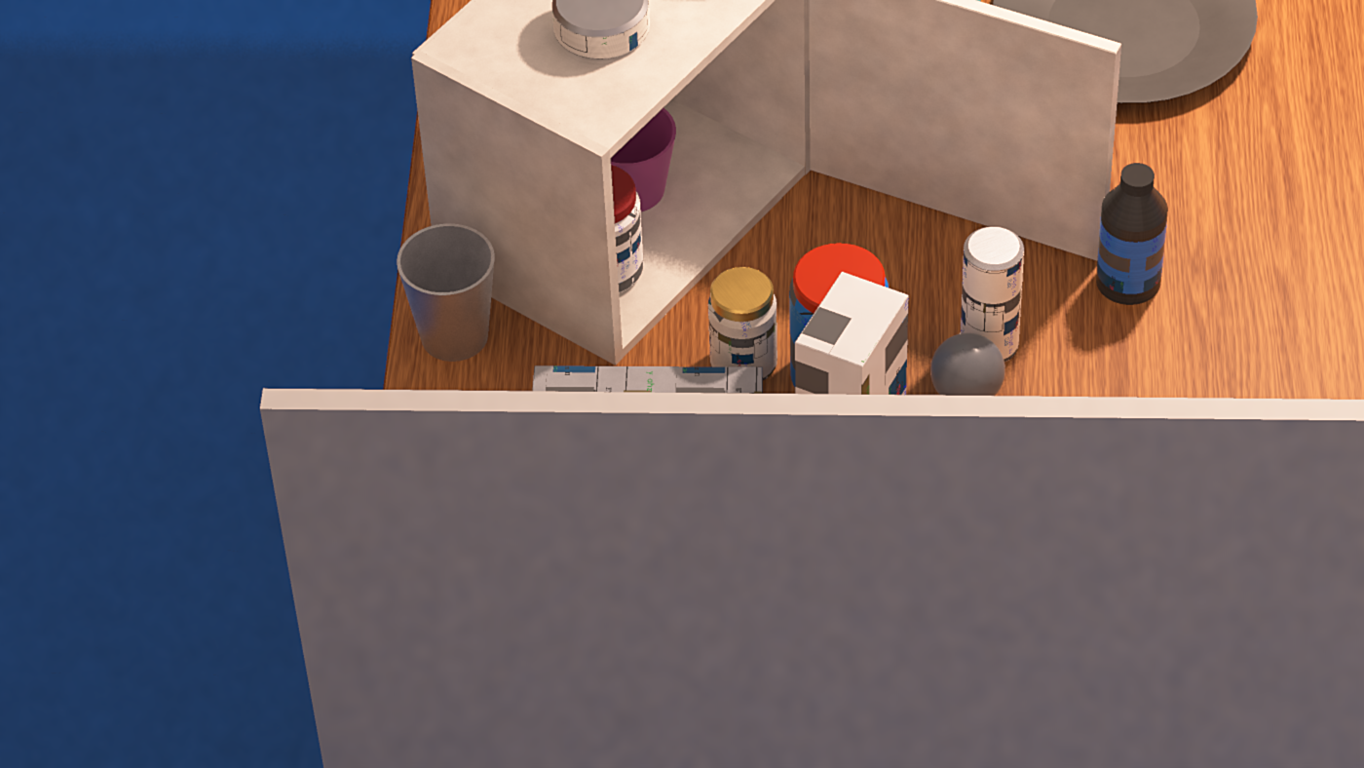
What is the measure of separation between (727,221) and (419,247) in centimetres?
30.5

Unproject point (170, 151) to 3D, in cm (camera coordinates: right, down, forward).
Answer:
(-67.2, -30.6, 491.0)

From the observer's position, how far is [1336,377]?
335.7cm

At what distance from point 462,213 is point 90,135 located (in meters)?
1.658

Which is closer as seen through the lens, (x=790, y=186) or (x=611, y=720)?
(x=611, y=720)

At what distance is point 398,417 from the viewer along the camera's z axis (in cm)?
276.4

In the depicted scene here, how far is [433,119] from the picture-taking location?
3.320 meters

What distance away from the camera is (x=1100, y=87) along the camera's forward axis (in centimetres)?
329.3

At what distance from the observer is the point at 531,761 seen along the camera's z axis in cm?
308.9

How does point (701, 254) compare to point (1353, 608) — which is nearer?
point (1353, 608)

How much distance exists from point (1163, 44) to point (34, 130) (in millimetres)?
1860

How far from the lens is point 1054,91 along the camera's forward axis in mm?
3322

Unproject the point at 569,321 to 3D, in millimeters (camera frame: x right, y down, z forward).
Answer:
(-102, -57, 3394)

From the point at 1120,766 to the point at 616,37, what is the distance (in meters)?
0.766

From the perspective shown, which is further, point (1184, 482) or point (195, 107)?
point (195, 107)

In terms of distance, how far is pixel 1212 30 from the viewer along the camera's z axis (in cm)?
364.6

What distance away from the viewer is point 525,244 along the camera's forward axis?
11.013ft
